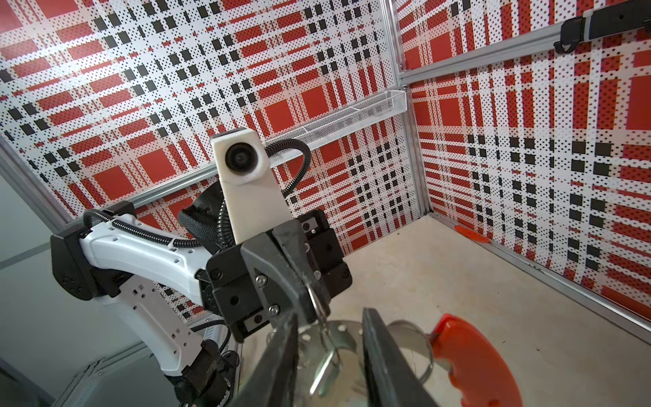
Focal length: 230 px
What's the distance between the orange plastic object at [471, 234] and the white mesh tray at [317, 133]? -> 21.7 in
